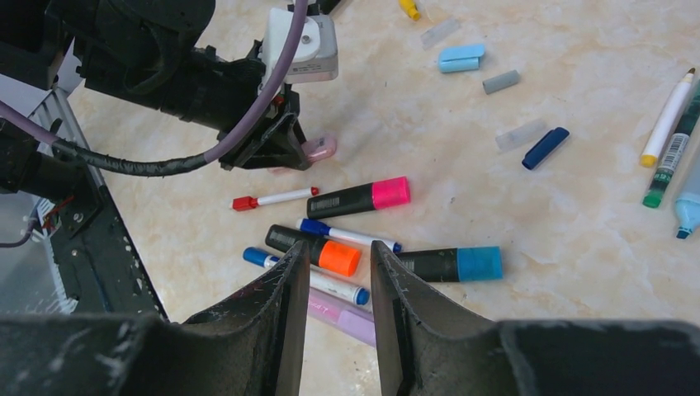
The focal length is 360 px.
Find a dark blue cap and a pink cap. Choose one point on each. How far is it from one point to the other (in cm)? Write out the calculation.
Dark blue cap: at (557, 135), depth ≈ 29.1 cm
Pink cap: at (390, 190), depth ≈ 32.7 cm
Difference in the image plane ≈ 14.1 cm
Depth difference = 32.7 − 29.1 = 3.6 cm
Total distance = √(difference in the image plane² + depth difference²) = √(14.1² + 3.6²) = 14.6 cm
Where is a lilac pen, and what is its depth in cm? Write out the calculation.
Position in the image: (338, 313)
Edges: (337, 328), (349, 304)
Size in the image = √((349 − 337)² + (328 − 304)²) = 27 px
True size ≈ 2.3 cm
Depth = focal length × true size / size in the image = 360 × 2.3 / 27 = 30.7 cm
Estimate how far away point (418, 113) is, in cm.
36.4
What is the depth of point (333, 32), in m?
0.24
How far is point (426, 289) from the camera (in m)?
0.09
